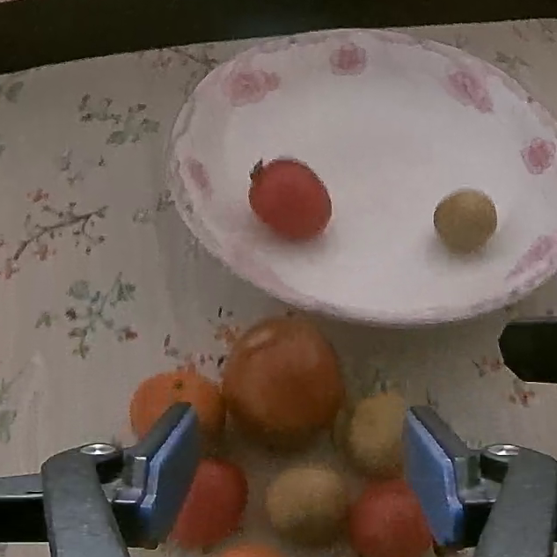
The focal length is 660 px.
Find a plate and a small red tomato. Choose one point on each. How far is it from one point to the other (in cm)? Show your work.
Plate: at (397, 120), depth ≈ 33.0 cm
Small red tomato: at (289, 200), depth ≈ 26.7 cm
Difference across the image ≈ 7.2 cm
Depth difference = 33.0 - 26.7 = 6.3 cm
Straight-line distance = sqrt(difference across the image^2 + depth difference^2) = sqrt(7.2^2 + 6.3^2) = 9.6 cm
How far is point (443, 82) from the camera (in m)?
0.333
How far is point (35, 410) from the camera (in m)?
0.230
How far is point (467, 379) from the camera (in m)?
0.251
